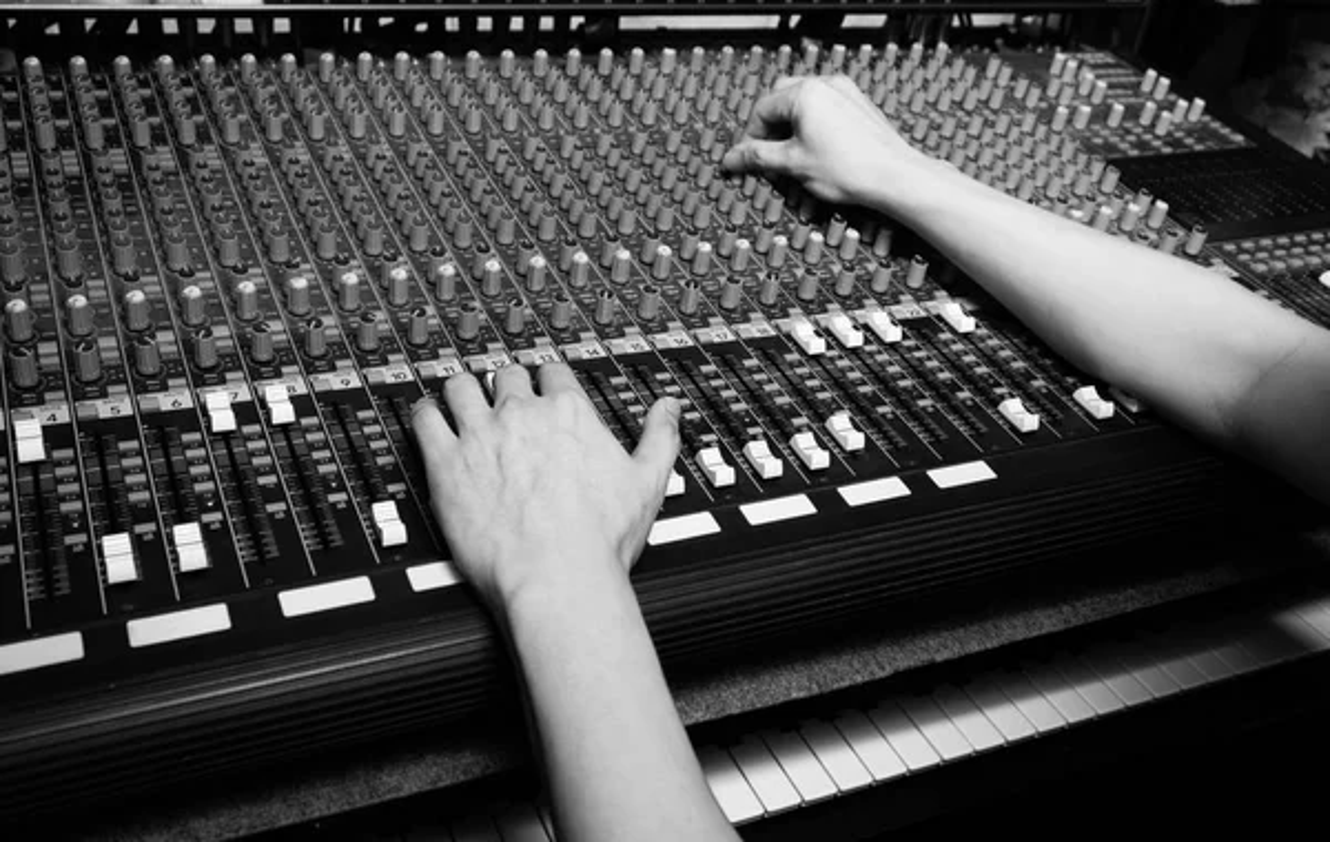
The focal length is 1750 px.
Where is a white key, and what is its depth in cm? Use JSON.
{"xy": [870, 745], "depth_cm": 115.1}
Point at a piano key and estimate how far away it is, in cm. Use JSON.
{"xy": [998, 707], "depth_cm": 119.0}
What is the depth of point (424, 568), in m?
0.956
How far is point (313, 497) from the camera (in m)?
0.967
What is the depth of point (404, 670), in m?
0.930
